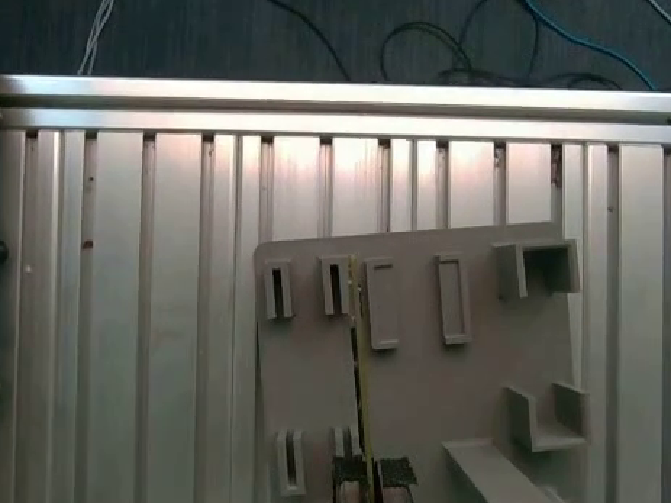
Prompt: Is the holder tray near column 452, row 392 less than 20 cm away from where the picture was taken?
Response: nope

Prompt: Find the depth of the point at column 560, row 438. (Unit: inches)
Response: Around 13.6 in.

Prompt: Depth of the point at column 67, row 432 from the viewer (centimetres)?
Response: The camera is 37.6 cm from the point at column 67, row 432.

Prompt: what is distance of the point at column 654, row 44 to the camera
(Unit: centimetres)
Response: The camera is 128.1 cm from the point at column 654, row 44.

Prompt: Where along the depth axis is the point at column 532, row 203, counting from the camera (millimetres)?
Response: 393 mm or so.

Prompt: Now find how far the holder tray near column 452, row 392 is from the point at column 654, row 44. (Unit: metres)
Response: It's about 1.236 m.

